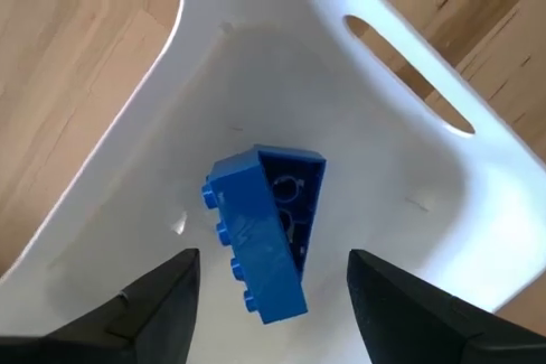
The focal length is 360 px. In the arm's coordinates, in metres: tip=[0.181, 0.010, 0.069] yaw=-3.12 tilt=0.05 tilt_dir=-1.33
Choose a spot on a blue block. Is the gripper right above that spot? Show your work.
Blue block: at (266, 233)
Spot straight below the gripper: (274, 233)
Error right in the picture ≈ -0.003 m
Error up in the picture ≈ 0.000 m
Picture right, in the arm's axes = (cos(yaw), sin(yaw)) = (cos(-3.12), sin(-3.12)) = (-1.000, -0.022)
Picture up, in the arm's axes = (-sin(yaw), cos(yaw)) = (0.022, -1.000)
Move = error right × picture right + error up × picture up = -0.003 × (-1.000, -0.022) + 0.000 × (0.022, -1.000) = (0.003, 0.000) m
Goal = tip + move = (0.181, 0.010) + (0.003, 0.000) = (0.184, 0.010) m
Length of the move = √(0.003² + 0.000²) = 0.003 m
Lined up (within 0.02 m)? 0.003 < 0.02, so yes
